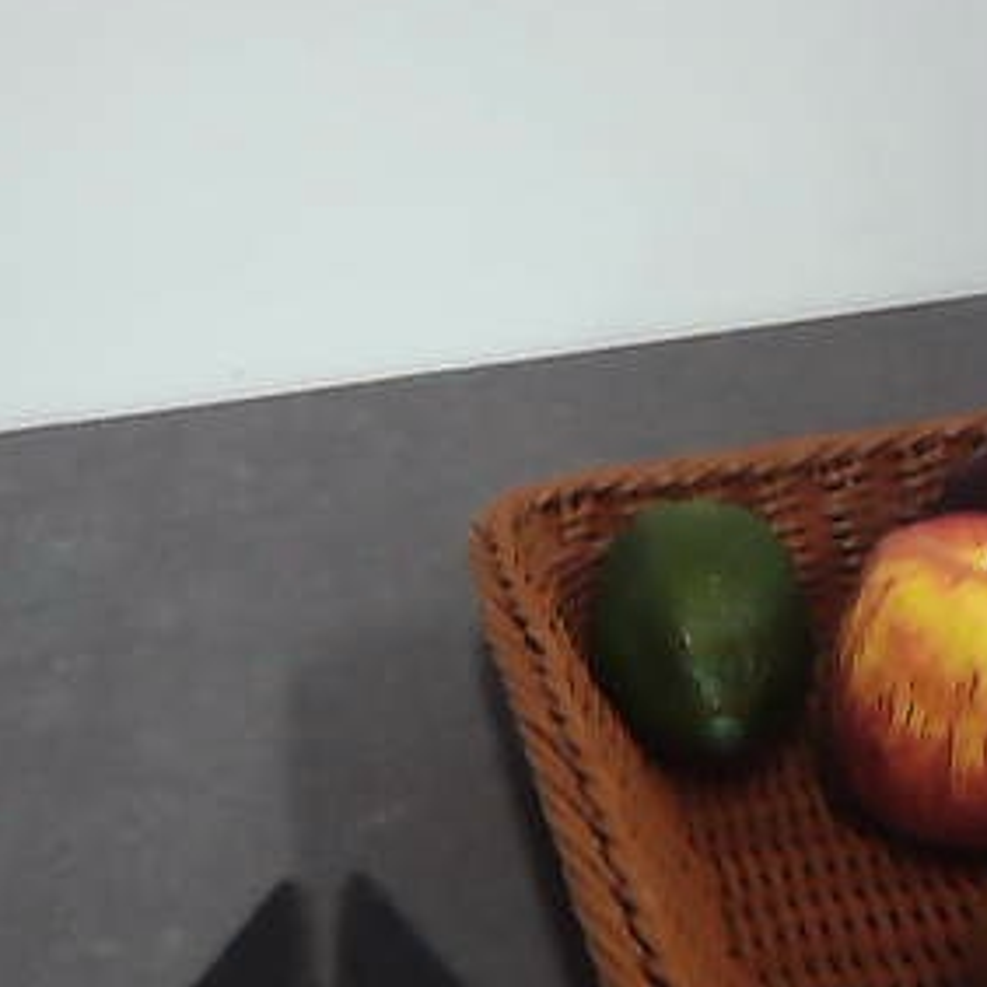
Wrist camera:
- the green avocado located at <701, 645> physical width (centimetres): 5.4
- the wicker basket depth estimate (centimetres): 34.4
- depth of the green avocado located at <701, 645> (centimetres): 37.9
